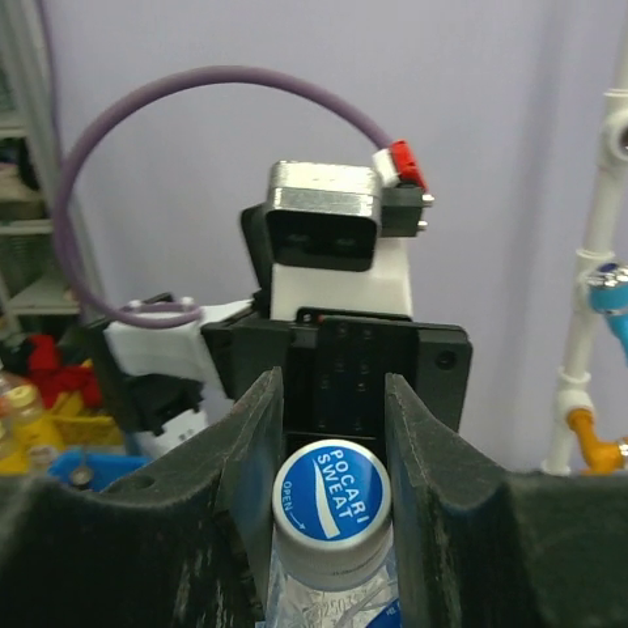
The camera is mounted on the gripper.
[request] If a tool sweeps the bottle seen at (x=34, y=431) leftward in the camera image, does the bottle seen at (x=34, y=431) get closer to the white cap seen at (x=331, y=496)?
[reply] no
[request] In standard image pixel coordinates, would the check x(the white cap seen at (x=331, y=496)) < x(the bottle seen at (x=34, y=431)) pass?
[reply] no
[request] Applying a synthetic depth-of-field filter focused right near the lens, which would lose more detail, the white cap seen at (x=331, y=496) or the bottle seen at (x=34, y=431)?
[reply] the bottle
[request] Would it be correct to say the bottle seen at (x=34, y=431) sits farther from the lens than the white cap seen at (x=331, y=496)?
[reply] yes
